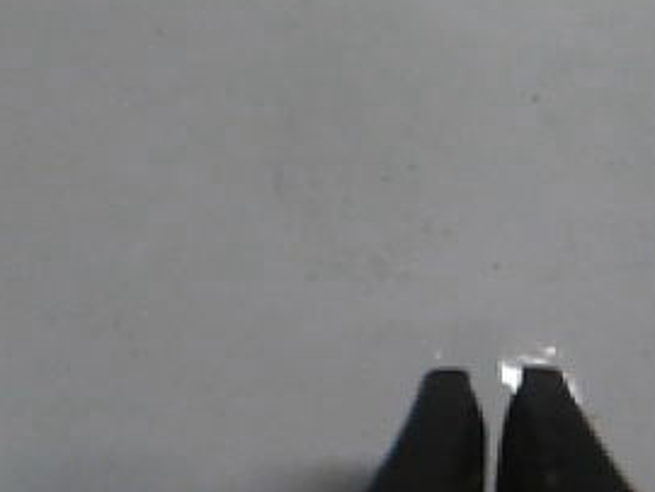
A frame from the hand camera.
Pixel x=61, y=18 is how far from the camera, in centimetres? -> Close to 14.6 cm.
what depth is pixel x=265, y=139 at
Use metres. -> The camera is 0.145 m from pixel x=265, y=139.
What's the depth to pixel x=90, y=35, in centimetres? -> That's 14.6 cm.
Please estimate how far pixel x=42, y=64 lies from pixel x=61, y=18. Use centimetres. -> That's roughly 0.6 cm.
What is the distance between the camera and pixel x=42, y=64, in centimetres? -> It's 14.6 cm away.
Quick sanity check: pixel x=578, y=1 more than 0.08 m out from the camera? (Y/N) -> Y
